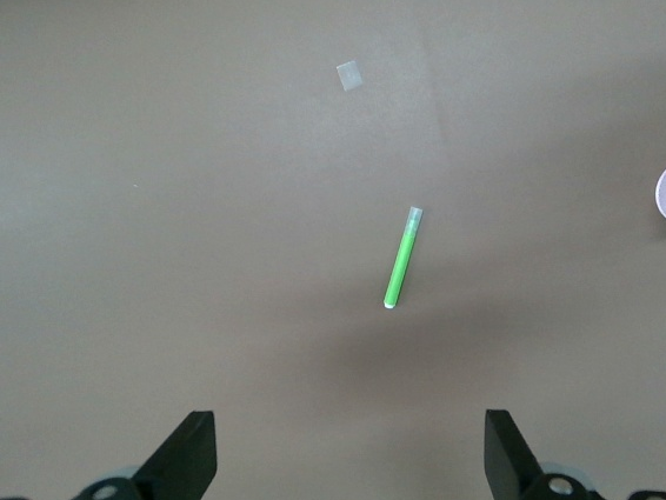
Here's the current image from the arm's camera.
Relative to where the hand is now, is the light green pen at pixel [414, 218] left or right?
Looks like right.
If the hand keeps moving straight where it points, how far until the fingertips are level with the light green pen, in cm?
About 40.4cm.
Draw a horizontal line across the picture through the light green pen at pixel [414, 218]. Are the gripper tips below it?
Yes.
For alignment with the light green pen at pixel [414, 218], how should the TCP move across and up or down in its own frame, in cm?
Move the gripper 5.2cm to the right and 6.3cm up.
